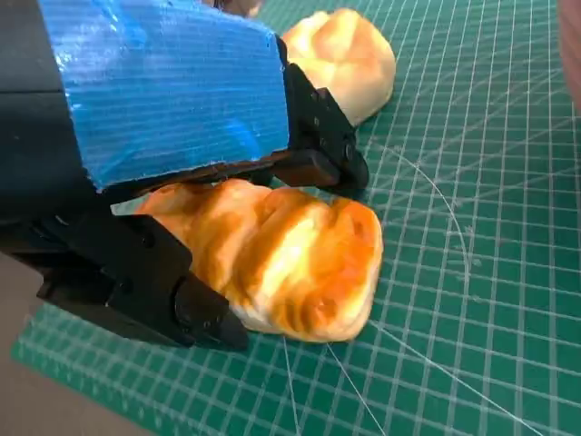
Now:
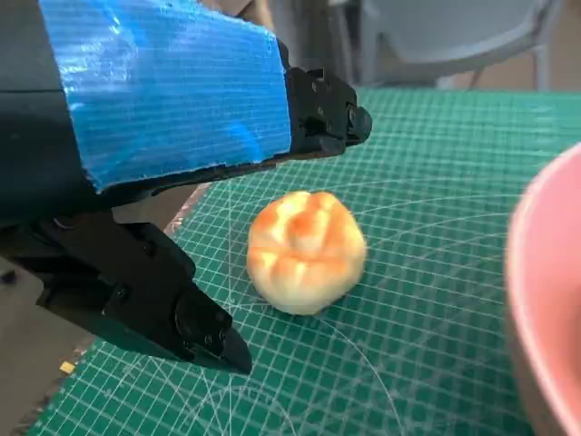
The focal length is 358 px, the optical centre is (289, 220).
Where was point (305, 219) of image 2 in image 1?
[329, 27]
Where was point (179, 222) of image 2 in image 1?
hidden
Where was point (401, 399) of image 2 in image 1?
[445, 182]
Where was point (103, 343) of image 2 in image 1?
hidden
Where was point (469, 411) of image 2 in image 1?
[518, 180]
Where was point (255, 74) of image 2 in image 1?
moved
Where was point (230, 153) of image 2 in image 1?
on the gripper
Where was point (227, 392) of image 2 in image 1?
hidden
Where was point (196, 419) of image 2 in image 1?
hidden
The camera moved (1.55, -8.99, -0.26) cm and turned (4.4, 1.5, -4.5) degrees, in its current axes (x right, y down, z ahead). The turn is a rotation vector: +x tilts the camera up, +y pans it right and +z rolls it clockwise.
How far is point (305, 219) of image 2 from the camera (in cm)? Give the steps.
In image 1: (329, 27)
Lens distortion: small
Corrected for the turn = (329, 27) rotated by (-4.4, -1.5, 4.5) degrees = (332, 65)
Disparity in y = 65 - 219 = -154 px
Pixels from centre = 65 - 220 = -155 px
Depth = (focal length × move down - pixels from centre × move ahead) / disparity = (358 × (-8.99) - (-155) × (-0.26)) / (-154) = (-3218.42 - 40.3) / (-154) = -3258.72 / (-154) = 21.2 cm
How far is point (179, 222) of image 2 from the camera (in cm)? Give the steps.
In image 1: hidden, so can't triangulate
Depth ≈ 29.8 cm
